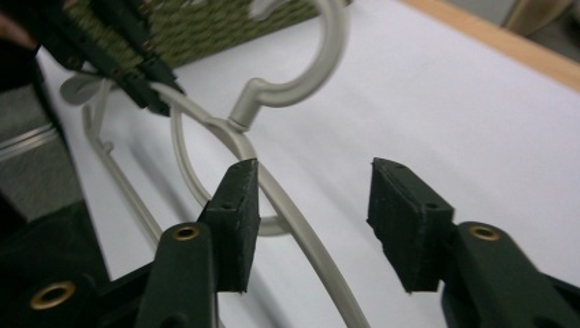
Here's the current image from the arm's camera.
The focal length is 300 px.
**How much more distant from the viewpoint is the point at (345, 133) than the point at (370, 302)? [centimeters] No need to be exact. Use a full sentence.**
In this image, the point at (345, 133) is behind the point at (370, 302) by roughly 9 centimetres.

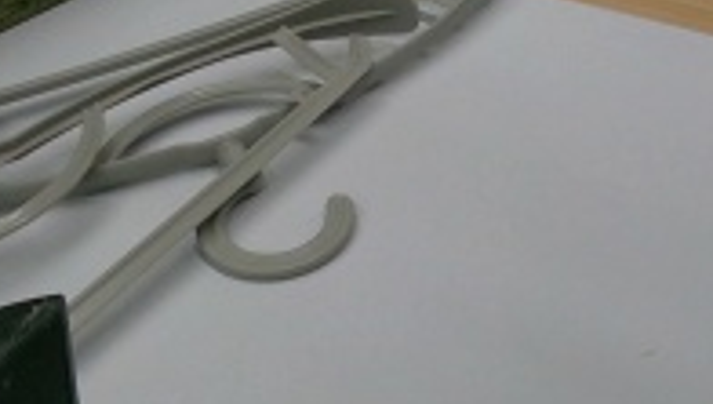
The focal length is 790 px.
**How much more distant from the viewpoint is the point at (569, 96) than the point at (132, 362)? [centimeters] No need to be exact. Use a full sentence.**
In this image, the point at (569, 96) is behind the point at (132, 362) by roughly 11 centimetres.

